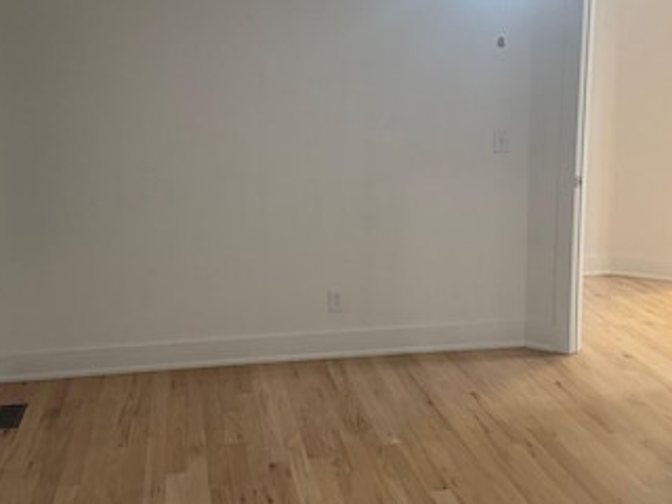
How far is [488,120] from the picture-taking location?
14.8 feet

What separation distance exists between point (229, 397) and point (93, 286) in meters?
0.89

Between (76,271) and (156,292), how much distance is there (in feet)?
1.30

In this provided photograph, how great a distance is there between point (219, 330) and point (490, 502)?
1.81 m

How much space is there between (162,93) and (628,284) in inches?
136

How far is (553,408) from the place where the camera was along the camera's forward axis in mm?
3987

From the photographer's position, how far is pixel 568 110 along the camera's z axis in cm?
436

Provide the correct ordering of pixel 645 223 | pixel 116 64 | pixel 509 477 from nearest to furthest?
pixel 509 477 < pixel 116 64 < pixel 645 223

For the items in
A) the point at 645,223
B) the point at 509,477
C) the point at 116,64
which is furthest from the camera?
the point at 645,223

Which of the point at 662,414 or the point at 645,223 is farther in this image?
the point at 645,223

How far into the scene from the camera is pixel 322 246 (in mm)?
4530

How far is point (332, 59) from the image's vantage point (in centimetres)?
433

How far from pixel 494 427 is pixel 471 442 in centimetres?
18

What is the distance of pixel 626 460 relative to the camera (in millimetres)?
3503

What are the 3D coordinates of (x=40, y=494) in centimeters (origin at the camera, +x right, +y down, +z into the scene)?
(-108, 88, 328)

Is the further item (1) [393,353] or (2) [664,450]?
(1) [393,353]

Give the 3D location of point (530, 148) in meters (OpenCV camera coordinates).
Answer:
(0.99, -0.53, 4.55)

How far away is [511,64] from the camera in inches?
175

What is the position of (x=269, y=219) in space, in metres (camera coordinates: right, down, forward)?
(-0.33, -0.17, 4.44)

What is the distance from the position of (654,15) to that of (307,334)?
3.29m

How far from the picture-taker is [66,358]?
174 inches

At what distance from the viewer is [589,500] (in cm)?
321

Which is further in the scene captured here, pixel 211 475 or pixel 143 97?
pixel 143 97
